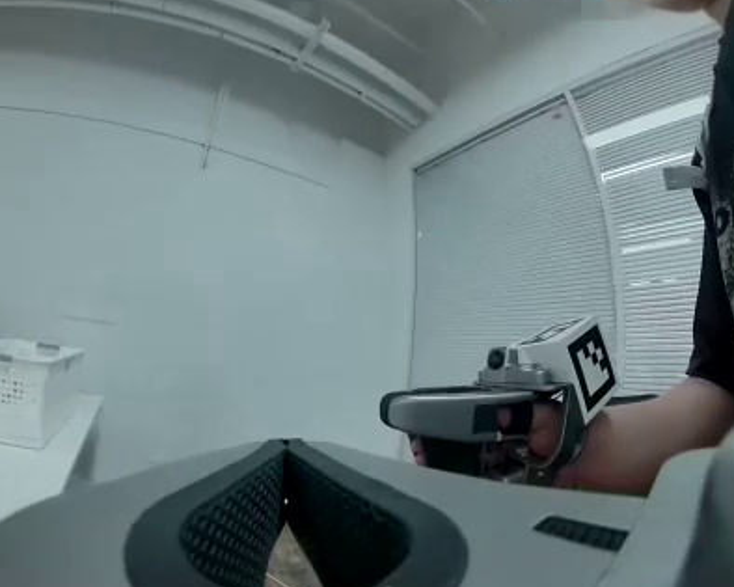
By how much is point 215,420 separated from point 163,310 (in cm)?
65.4

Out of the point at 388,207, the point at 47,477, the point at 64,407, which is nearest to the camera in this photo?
the point at 47,477

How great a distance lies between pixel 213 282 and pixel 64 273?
77.0cm

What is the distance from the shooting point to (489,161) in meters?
1.59

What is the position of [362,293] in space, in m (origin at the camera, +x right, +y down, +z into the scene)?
(-0.030, 0.000, 1.985)

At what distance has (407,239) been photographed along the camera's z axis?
200.3cm

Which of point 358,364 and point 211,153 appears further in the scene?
point 358,364

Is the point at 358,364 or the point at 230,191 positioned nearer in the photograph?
the point at 230,191

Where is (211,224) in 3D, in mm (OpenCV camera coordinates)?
(-822, -389, 1343)

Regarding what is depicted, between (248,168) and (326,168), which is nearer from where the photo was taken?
(248,168)

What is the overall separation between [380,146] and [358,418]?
7.075 ft

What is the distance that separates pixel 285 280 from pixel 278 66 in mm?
1677

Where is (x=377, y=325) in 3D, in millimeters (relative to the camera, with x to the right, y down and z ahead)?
(77, 226, 2052)

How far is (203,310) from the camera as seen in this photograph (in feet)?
4.20

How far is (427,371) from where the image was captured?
66.82 inches

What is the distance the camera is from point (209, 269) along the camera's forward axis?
4.322 ft

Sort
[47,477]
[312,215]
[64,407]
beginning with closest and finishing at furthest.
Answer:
[47,477] < [64,407] < [312,215]

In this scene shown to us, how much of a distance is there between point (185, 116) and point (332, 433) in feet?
7.24

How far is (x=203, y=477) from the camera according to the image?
0.07 m

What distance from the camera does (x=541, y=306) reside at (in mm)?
1295

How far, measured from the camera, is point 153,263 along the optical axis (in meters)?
1.13

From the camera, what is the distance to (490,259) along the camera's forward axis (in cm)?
152.9

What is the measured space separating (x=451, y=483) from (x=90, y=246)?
62.69 inches
